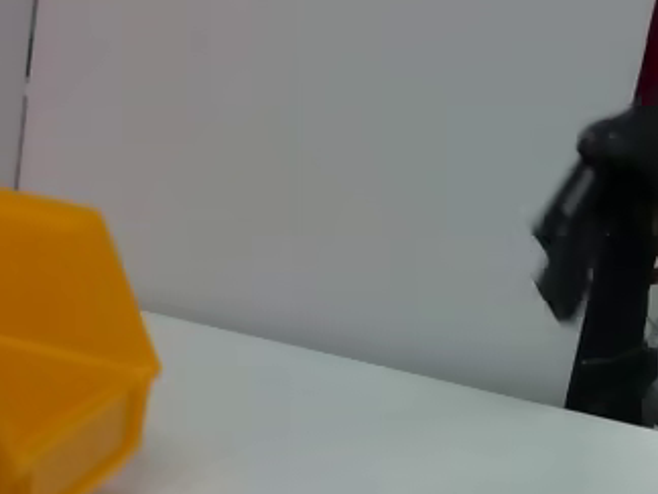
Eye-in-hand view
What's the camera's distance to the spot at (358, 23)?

80.9 cm

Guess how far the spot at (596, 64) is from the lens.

78.2 cm

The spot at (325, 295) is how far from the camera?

84.4 cm

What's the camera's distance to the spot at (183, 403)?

67.0 cm

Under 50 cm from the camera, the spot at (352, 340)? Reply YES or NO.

NO

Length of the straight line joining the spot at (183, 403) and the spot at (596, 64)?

33.6 cm

